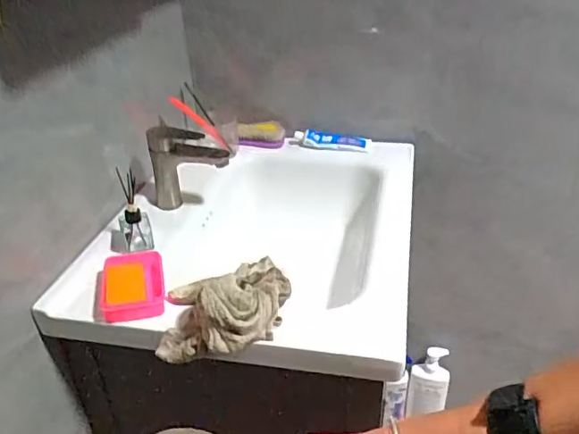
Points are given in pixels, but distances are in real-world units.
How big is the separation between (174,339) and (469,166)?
0.74m

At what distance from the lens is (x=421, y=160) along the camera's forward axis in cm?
108.2

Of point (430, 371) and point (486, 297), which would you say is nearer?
point (486, 297)

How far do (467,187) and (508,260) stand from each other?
204 mm

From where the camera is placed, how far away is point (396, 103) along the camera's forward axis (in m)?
1.09

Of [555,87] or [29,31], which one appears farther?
[555,87]

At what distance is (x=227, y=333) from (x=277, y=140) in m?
0.59

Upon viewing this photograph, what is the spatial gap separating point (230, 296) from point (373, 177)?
0.59 m

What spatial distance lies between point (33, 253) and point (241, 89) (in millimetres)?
597

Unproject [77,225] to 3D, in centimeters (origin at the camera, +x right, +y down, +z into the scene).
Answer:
(-31.1, 1.2, 77.8)

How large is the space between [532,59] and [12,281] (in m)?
0.98

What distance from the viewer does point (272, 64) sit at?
1.06m

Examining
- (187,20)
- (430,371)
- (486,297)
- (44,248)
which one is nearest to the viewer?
(44,248)

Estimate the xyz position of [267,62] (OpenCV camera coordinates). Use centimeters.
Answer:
(-4.4, -30.8, 106.2)

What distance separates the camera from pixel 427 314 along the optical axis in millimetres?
1291

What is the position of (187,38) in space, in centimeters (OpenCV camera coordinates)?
(-18.6, -32.4, 96.5)

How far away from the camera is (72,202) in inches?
29.77

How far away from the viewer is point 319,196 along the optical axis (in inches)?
45.18

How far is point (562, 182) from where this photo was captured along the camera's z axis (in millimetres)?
1088

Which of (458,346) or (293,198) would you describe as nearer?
(293,198)

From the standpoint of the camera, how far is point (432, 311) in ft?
4.21

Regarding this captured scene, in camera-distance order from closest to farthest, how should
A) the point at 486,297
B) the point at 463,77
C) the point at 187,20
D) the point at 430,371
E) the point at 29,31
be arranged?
the point at 29,31 < the point at 187,20 < the point at 463,77 < the point at 486,297 < the point at 430,371

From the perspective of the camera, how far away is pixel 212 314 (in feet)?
1.92
